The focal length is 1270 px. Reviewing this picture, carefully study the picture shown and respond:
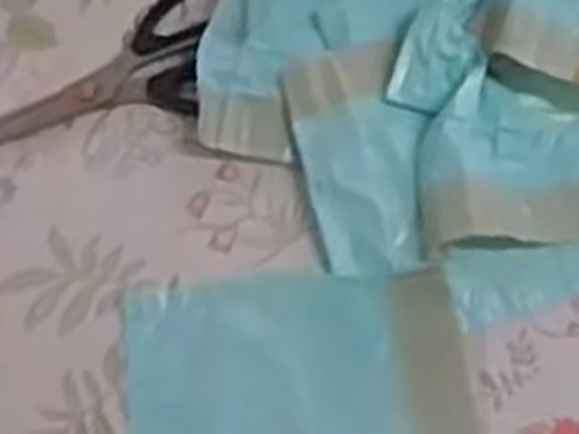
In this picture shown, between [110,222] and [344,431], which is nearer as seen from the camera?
[344,431]

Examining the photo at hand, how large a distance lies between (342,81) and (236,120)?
0.171 feet

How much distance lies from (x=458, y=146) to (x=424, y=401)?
111 mm

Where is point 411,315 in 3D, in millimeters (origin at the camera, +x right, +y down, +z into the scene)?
(51, 41, 536)

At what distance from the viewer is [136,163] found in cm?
60.4

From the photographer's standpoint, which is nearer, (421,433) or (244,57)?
(421,433)

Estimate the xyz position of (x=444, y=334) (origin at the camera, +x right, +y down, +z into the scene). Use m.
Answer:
(0.065, 0.050, 0.535)

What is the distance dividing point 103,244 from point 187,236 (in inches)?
1.54

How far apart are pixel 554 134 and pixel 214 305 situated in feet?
0.563

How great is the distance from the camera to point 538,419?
0.528m

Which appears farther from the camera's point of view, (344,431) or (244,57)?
(244,57)

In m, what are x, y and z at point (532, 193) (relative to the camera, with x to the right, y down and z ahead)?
(0.109, -0.010, 0.563)

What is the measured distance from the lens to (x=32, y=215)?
0.597m

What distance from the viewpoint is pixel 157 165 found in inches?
23.70

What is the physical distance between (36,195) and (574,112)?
25.3 cm

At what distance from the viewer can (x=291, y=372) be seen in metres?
0.545

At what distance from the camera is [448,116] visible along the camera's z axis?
55.9cm

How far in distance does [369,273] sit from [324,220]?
32 millimetres

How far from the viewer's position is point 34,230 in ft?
1.947

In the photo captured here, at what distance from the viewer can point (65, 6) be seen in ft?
2.100

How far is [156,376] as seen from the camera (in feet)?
1.807
